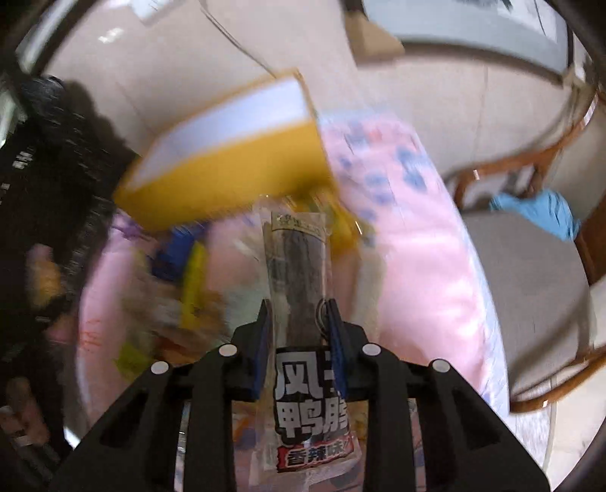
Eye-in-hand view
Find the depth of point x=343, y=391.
It's roughly 6.5 centimetres from the lens.

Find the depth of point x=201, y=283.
It's roughly 27.6 centimetres from the lens.

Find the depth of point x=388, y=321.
It's roughly 20.7 centimetres from the lens.

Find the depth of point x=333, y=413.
It's roughly 8.4 centimetres from the lens.

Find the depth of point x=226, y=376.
It's roughly 6.6 centimetres from the lens.

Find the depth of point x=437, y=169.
It's roughly 55.3 centimetres from the lens.

